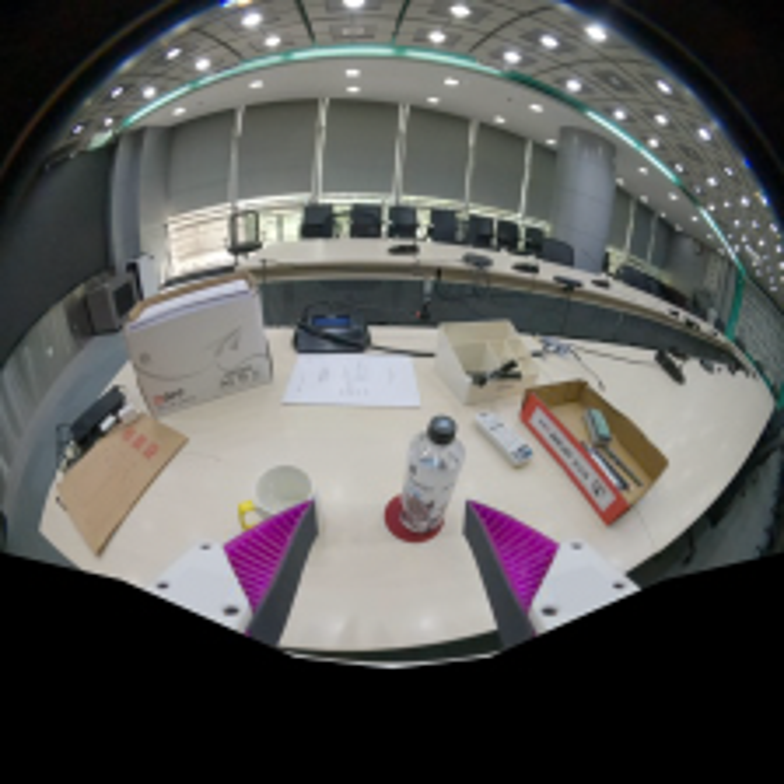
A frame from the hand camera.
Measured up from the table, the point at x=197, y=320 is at 202 millimetres.
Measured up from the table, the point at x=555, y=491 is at 0 millimetres.
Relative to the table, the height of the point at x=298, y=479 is 71 millimetres.
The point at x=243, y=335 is 140 millimetres above the table.
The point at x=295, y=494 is 39 millimetres above the table.
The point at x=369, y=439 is 0 millimetres above the table.
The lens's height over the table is 410 millimetres.
